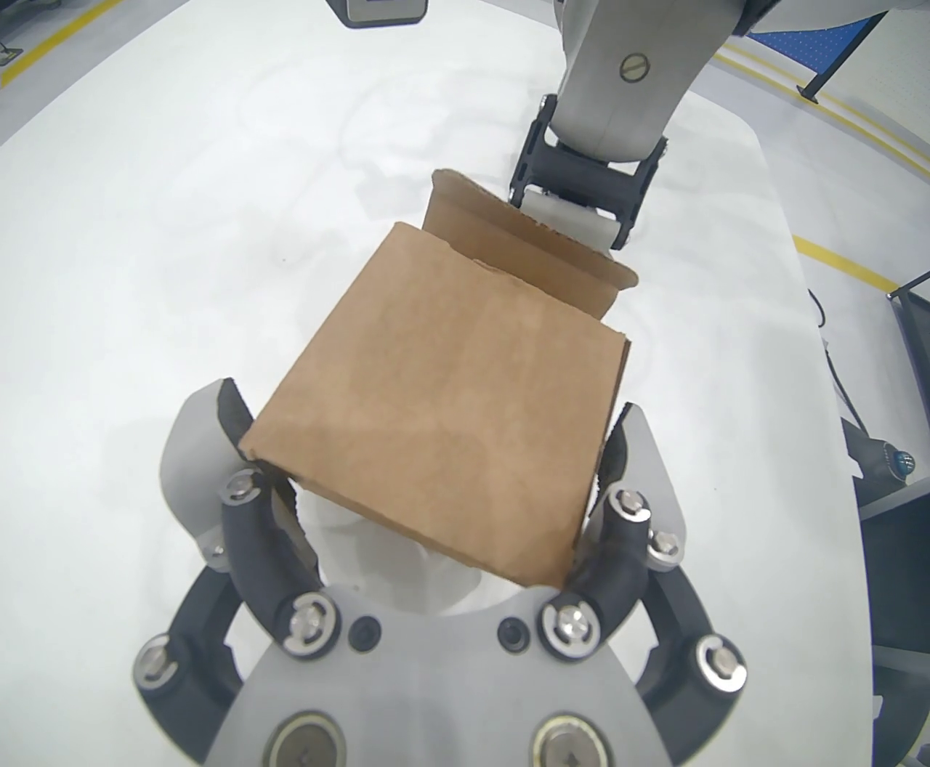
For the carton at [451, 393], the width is 3.6 inches.
